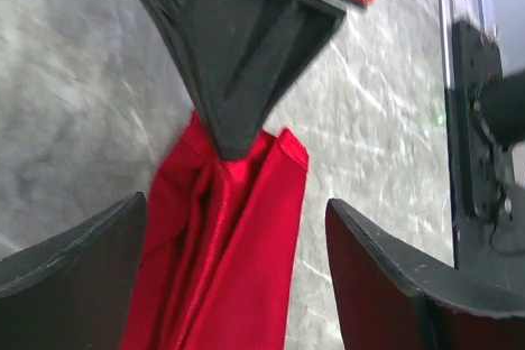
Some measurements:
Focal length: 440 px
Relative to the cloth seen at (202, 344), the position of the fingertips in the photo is higher.
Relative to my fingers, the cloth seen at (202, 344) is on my left.
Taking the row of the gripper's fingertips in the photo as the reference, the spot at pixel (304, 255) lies below it.
